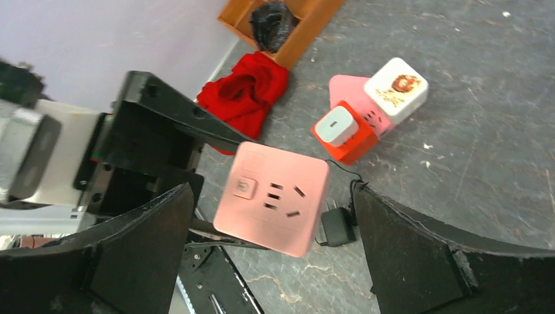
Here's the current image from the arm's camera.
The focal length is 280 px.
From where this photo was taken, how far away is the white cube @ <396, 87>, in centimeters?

It's roughly 33.6 centimeters from the lens.

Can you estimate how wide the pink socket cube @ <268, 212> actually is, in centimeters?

My estimate is 6.0 centimeters.

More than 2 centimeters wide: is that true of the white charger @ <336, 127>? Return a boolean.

True

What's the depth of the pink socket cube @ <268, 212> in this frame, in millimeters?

About 167 millimeters from the camera.

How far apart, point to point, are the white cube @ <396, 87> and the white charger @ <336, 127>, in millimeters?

91 millimeters or so.

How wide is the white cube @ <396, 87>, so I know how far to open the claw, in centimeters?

Somewhere near 5.7 centimeters.

